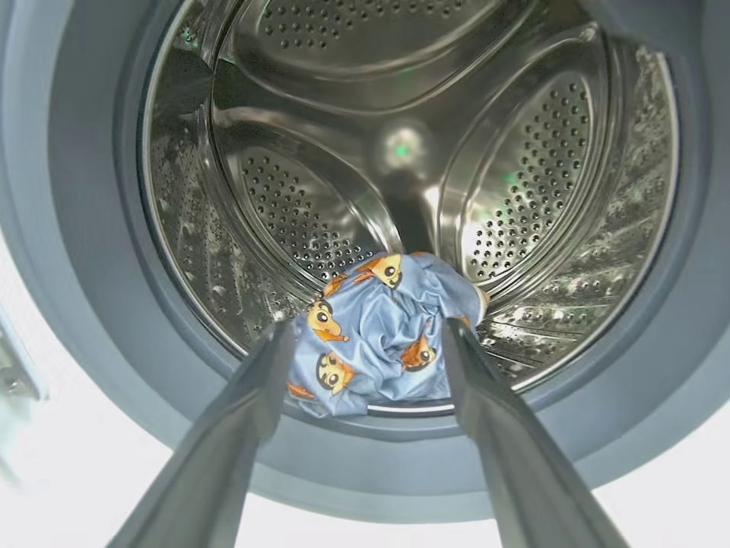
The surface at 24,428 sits 20 cm from the camera.
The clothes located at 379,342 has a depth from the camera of 26 cm.
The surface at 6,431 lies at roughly 20 cm from the camera.
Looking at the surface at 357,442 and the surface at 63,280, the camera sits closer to the surface at 63,280.
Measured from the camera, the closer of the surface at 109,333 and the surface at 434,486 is the surface at 109,333.
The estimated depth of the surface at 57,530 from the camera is 23 cm.
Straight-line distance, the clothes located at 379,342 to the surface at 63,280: 18 cm.
